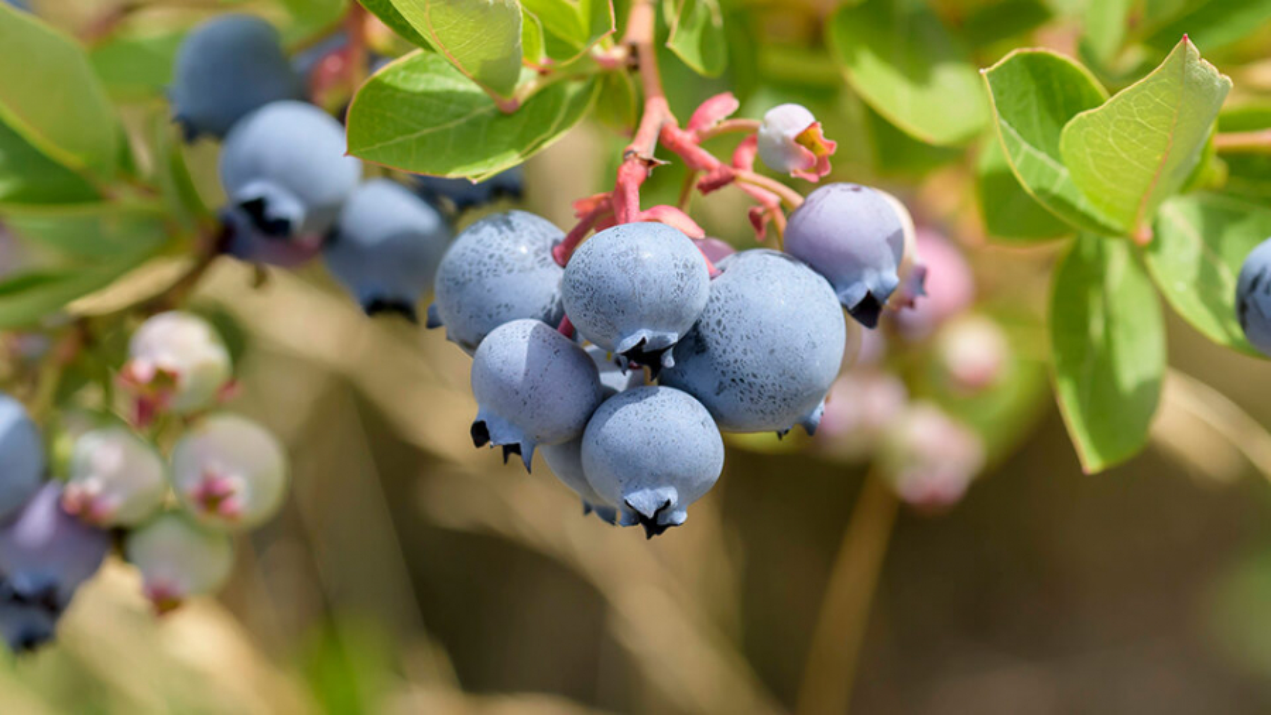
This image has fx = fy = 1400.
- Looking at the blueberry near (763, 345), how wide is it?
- Roughly 1.5 cm
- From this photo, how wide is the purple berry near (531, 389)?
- Roughly 1.1 cm
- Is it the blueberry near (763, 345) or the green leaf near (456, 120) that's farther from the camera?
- The green leaf
